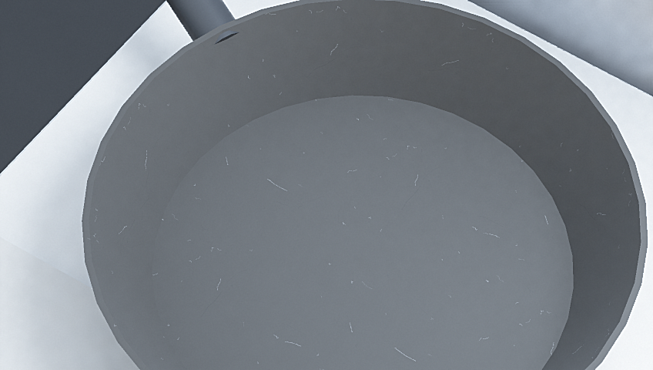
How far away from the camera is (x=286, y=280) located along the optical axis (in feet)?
2.879

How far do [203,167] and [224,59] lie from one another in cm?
5.0

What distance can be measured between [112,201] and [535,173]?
19.3 cm

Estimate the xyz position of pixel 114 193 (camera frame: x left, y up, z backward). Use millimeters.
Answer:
(92, -4, -868)

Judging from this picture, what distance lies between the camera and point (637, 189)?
2.810 feet

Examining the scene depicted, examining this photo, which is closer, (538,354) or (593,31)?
(538,354)

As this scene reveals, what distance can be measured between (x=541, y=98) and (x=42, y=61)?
42.32 inches

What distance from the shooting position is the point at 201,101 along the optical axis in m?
0.909

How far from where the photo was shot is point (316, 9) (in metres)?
0.916

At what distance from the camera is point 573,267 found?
0.882 metres

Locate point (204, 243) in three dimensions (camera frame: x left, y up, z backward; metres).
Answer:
(0.054, -0.026, -0.888)

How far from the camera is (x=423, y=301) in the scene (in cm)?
87.2

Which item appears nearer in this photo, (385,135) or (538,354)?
(538,354)

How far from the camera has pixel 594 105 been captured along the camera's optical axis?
88.2cm

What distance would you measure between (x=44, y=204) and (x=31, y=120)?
38.45 inches

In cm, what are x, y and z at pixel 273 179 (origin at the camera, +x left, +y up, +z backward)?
(2.4, 0.3, -90.8)

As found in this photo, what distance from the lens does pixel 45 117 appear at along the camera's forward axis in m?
1.871

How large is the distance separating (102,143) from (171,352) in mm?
96

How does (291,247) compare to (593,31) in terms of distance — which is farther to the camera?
(593,31)

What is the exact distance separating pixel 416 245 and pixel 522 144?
7.2 centimetres

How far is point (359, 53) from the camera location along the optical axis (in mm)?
927
